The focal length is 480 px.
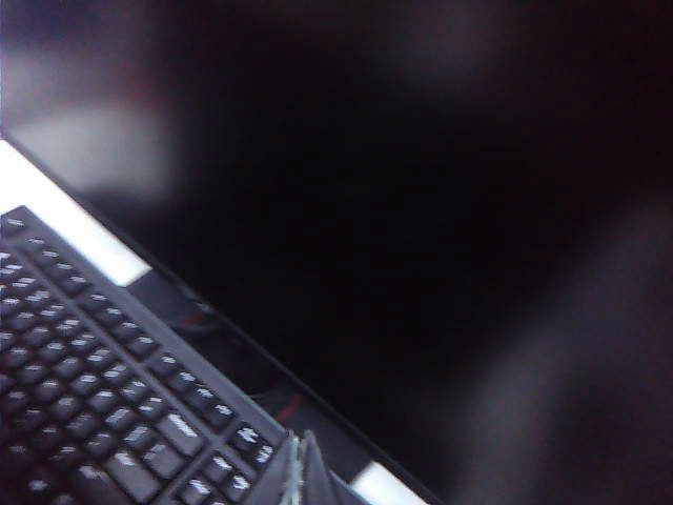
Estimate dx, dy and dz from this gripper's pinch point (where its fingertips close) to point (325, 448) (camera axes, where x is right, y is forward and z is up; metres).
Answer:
(-0.004, 0.262, -0.110)

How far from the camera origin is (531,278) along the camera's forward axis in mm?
151

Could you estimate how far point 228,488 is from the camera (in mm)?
315

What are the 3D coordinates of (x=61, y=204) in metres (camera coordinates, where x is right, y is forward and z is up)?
(-0.280, 0.479, 0.046)

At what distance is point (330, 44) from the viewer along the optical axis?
0.499 feet

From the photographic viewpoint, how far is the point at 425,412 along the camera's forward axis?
21.3 cm

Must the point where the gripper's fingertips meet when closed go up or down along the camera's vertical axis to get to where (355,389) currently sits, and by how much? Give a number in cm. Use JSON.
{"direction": "down", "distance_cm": 3.0}

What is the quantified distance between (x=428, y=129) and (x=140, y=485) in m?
0.290

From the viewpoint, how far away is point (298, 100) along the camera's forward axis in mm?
170

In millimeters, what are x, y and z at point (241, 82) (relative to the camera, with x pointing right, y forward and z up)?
(-38, 182, 64)

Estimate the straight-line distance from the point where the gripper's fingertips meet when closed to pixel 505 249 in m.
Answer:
0.090

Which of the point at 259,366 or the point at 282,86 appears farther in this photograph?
the point at 259,366

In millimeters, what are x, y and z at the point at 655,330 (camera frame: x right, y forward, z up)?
(89, 136, -23)

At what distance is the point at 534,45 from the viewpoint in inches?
4.71

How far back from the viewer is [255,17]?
164mm

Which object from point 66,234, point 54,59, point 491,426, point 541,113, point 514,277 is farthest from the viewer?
point 66,234

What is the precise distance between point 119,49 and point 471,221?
17.5 centimetres

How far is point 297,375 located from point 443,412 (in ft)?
0.278

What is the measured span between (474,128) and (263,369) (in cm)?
28.5

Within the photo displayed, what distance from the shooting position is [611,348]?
5.76 inches

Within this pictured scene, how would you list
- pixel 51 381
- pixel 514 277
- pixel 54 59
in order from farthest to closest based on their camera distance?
1. pixel 51 381
2. pixel 54 59
3. pixel 514 277

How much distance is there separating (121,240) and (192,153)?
121 mm

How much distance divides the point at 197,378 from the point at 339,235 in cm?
22.6

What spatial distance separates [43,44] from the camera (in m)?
0.254

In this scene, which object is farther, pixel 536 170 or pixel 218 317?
pixel 218 317

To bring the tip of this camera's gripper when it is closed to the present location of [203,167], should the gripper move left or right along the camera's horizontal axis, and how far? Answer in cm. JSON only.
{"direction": "left", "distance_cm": 5.5}

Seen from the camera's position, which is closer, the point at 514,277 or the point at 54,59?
the point at 514,277
